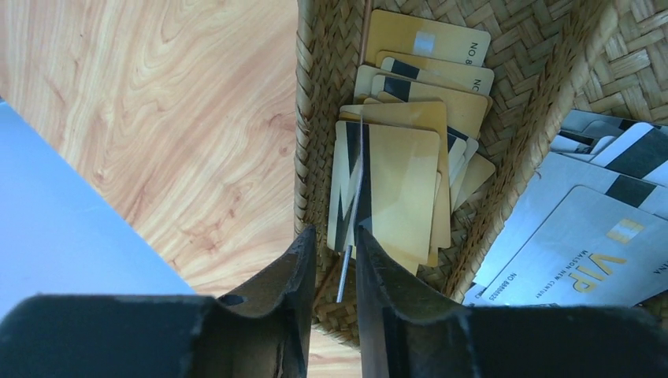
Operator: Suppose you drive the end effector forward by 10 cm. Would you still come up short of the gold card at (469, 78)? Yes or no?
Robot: No.
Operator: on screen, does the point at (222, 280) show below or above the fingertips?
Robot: Below.
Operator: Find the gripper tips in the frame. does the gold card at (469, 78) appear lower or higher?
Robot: Higher.
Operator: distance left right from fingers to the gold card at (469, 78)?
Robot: Right by 5.7 cm.
